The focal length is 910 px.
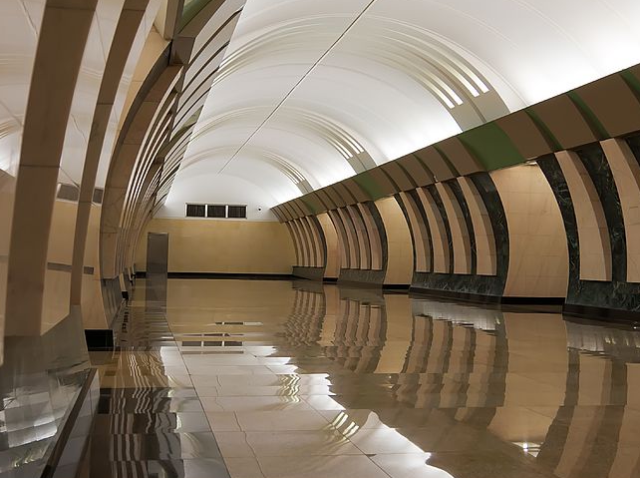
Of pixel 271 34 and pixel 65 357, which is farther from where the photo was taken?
pixel 271 34

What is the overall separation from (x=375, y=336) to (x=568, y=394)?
5.65 m

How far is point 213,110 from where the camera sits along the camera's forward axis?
3170 centimetres

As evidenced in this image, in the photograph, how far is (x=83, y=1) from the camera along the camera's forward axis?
15.7 feet

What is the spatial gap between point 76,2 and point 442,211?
24.2 metres

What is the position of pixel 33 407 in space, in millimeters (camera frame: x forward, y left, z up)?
(4500, 1391, -818)

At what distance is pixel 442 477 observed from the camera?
173 inches

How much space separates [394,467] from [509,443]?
0.98 meters

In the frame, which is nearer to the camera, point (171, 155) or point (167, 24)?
point (167, 24)

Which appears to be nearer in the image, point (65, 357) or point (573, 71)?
point (65, 357)

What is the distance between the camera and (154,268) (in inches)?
2046

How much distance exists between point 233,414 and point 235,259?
51.7 metres

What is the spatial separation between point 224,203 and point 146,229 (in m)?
5.13

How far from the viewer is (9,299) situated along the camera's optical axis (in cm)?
526

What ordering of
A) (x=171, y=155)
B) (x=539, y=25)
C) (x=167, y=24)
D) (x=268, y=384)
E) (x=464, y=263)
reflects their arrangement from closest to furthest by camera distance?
(x=268, y=384) → (x=167, y=24) → (x=539, y=25) → (x=464, y=263) → (x=171, y=155)

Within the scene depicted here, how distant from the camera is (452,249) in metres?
28.3

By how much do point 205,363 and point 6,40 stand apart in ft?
21.1

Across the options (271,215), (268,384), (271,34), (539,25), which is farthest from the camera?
(271,215)

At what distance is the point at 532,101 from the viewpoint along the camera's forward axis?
1945 cm

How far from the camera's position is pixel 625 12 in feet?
48.7

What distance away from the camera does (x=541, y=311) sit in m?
20.5

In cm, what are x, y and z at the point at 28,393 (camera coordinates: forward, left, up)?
(455, 143, -76)

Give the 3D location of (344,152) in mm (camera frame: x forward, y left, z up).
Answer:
(35578, -963, 3408)
